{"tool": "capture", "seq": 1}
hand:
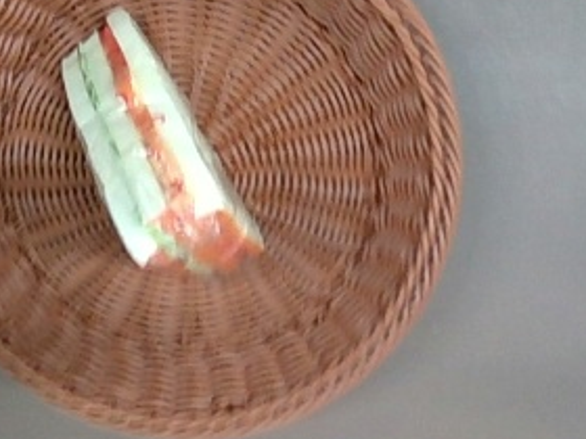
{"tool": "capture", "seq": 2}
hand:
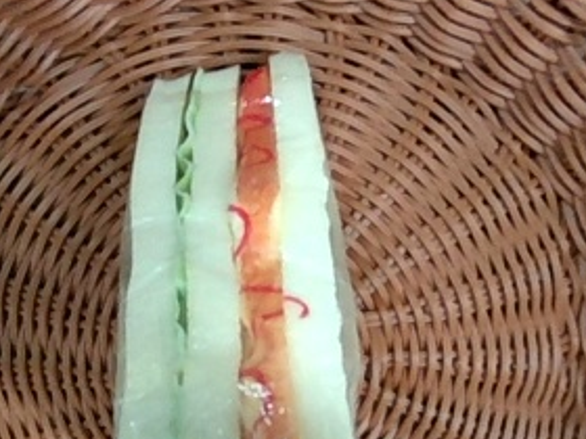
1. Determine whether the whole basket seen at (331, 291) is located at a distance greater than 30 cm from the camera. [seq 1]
Yes
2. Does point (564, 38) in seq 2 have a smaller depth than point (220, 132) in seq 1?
Yes
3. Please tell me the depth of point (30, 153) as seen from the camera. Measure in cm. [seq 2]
~25.5 cm
